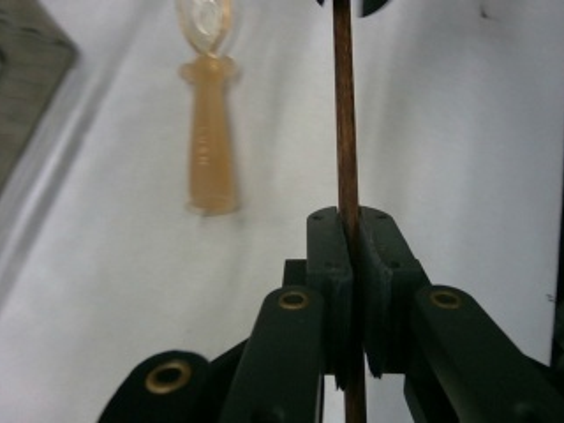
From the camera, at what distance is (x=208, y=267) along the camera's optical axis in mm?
170

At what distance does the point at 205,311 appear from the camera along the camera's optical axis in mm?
164

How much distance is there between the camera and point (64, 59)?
0.663ft

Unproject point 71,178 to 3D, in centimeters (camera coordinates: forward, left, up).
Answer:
(19.0, 9.9, 1.5)

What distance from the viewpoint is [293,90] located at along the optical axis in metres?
0.19

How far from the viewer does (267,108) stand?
19.1 centimetres

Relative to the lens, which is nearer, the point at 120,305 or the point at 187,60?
the point at 120,305

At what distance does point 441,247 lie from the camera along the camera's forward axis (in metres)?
0.16

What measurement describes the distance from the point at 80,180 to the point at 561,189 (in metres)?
0.22

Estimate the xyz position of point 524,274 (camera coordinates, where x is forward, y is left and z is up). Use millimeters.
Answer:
(153, -103, -27)

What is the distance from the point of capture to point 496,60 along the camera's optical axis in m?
0.19

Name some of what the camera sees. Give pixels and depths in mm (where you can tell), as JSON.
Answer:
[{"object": "dark brown stick", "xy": [344, 106]}, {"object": "pale orange utensil", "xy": [208, 140], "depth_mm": 178}]

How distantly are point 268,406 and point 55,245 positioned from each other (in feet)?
0.54

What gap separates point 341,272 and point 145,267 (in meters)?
0.12

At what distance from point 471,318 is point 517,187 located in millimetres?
131

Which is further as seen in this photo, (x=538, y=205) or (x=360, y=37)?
(x=360, y=37)

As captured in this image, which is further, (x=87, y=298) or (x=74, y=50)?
(x=74, y=50)

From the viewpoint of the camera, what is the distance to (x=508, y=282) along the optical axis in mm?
153
